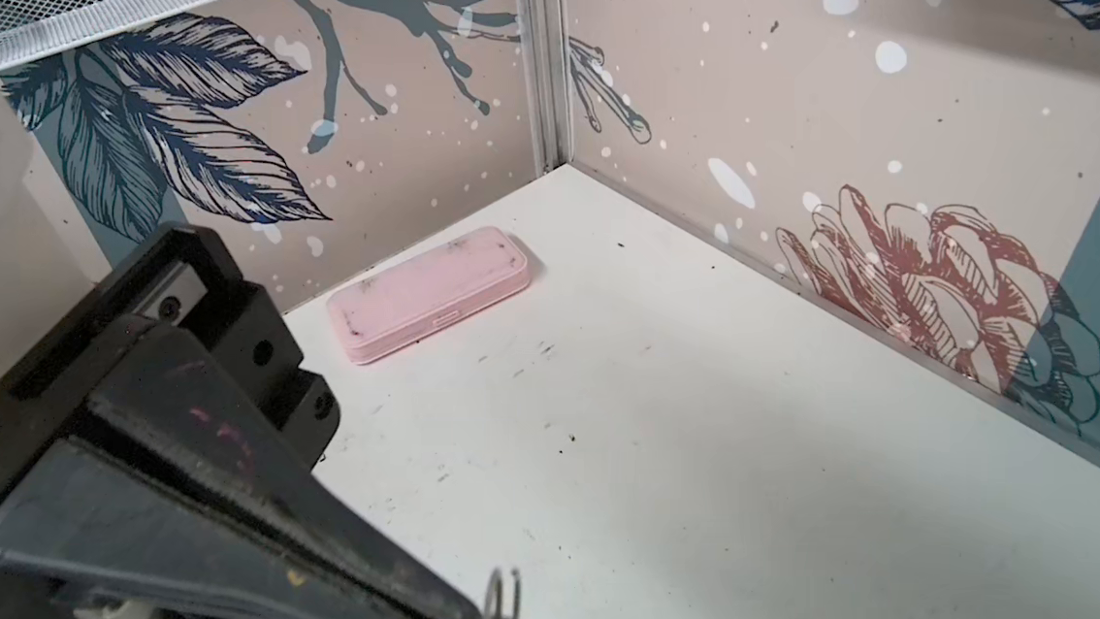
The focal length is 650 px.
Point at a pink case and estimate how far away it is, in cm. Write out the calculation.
Pixel: (422, 295)
Endpoints: (336, 334), (522, 252)
Span in pixels = √((522 − 336)² + (334 − 252)²) = 203 px
Physical span ≈ 20.3 cm
Distance from the camera = focal length × physical span / span in pixels = 650 × 20.3 / 203 = 65.0 cm
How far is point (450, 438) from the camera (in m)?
0.556
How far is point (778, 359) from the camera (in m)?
0.563
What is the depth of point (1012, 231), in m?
0.480
